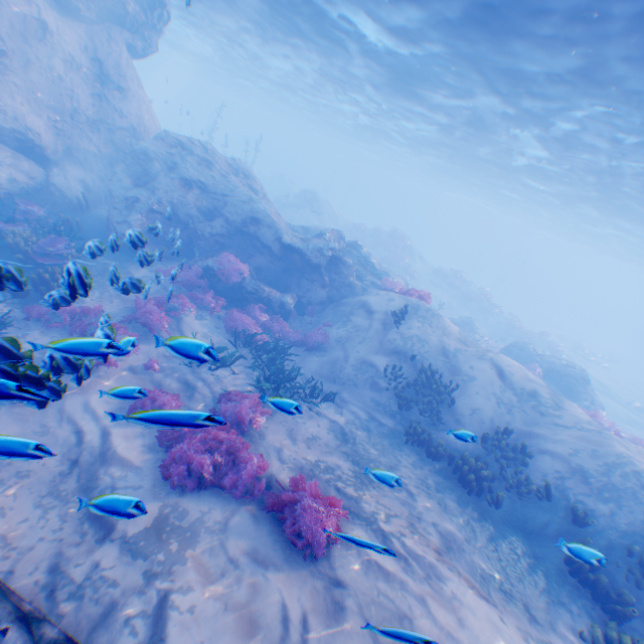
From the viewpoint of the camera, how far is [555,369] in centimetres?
1906

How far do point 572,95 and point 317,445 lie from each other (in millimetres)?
16090

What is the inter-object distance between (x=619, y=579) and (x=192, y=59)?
57.0 metres

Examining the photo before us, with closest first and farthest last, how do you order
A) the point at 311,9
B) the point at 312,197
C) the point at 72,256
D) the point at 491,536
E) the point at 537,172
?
the point at 491,536 < the point at 72,256 < the point at 311,9 < the point at 537,172 < the point at 312,197

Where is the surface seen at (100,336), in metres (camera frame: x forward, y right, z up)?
(4.66, -3.21, -0.21)

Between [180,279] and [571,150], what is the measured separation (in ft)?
70.0

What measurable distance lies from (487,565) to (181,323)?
35.0 ft

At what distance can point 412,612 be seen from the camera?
4.91 metres

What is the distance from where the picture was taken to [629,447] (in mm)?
9109

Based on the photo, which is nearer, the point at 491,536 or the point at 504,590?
the point at 504,590

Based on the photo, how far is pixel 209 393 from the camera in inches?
364

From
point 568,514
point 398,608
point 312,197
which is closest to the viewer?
point 398,608

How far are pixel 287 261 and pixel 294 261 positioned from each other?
14.3 inches

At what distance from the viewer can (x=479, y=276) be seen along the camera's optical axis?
260ft

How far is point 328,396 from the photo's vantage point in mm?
10703

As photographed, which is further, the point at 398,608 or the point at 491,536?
the point at 491,536

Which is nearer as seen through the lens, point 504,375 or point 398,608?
point 398,608

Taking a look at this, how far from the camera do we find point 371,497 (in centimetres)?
723

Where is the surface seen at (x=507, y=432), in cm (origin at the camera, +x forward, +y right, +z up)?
(989, 570, -338)

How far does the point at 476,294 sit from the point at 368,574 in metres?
33.0

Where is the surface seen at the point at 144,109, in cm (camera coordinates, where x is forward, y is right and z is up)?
(1684, -929, 1113)

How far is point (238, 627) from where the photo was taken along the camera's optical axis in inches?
168

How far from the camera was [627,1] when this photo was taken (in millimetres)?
7734
